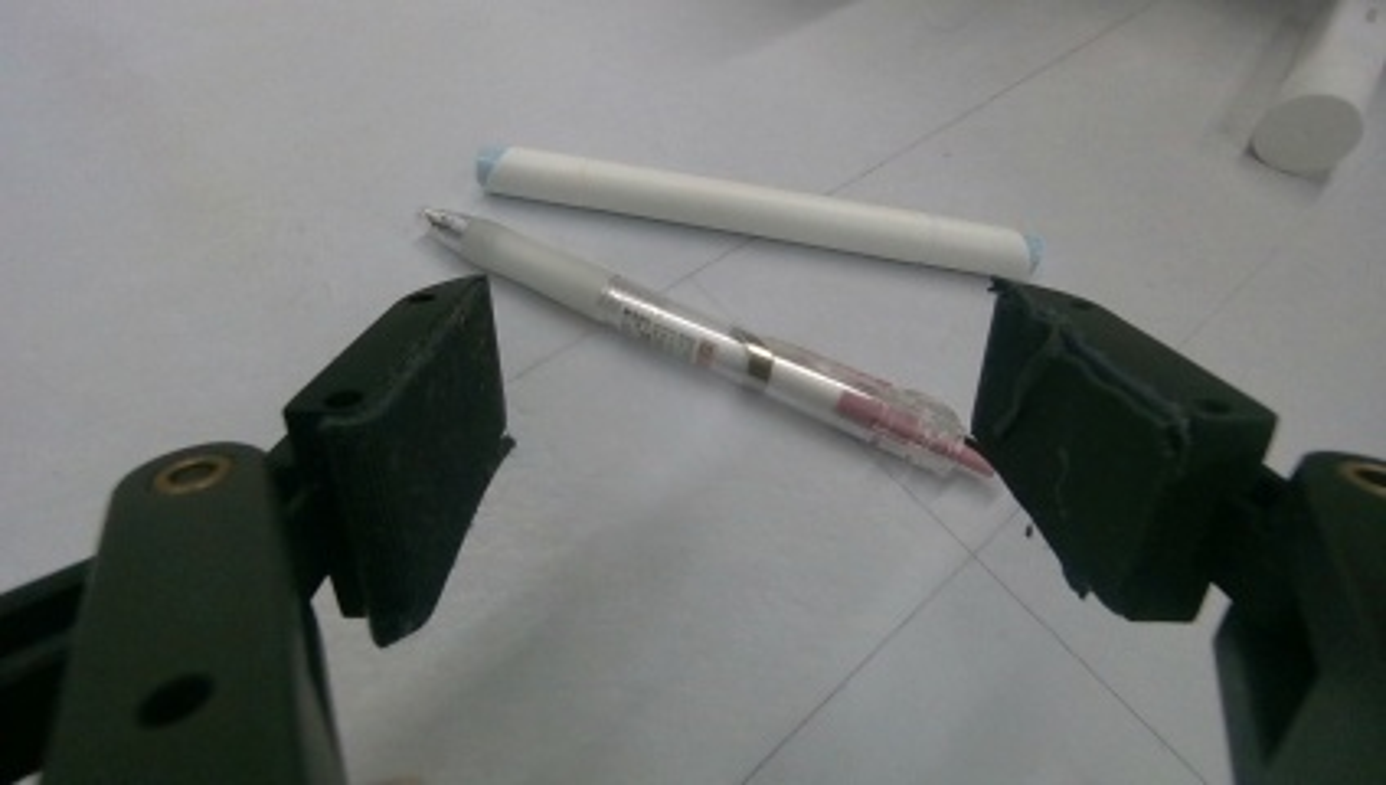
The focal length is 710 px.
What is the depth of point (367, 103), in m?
0.205
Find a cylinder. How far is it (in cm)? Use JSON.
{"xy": [1318, 99], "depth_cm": 20.1}
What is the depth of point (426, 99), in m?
0.208
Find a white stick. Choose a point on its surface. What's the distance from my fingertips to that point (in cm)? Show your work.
Where the fingertips would meet: pixel (724, 361), depth ≈ 10.8 cm
White stick: pixel (760, 210), depth ≈ 18.2 cm
Ahead = object depth − fingertip depth = 18.2 − 10.8 = 7.4 cm
Right of the fingertips ≈ 1.3 cm
Down from the fingertips ≈ -4.2 cm
Straight-line distance = √(ahead² + right² + down²) = √(7.4² + 1.3² + (-4.2)²) = 8.6 cm
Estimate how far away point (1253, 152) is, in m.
0.223
